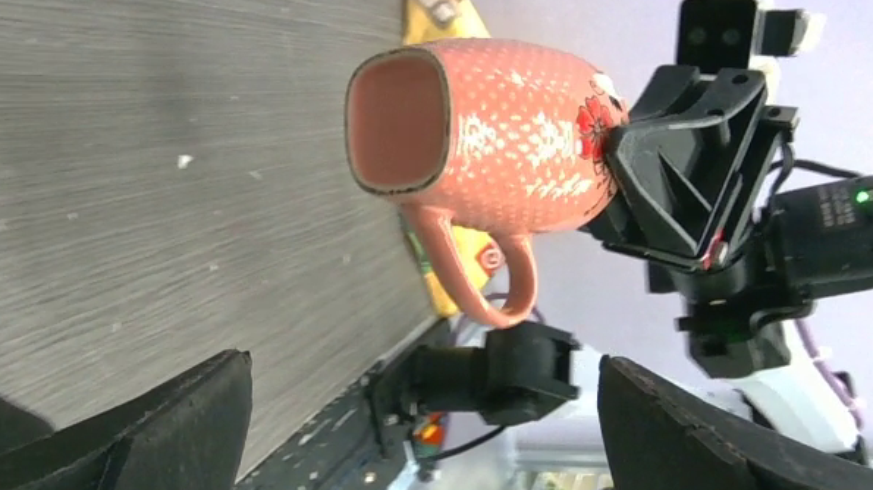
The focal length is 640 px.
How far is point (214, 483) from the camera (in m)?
0.122
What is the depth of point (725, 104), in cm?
29.4
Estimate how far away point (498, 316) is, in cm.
25.5
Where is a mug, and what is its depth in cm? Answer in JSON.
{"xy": [481, 115], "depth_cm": 20.6}
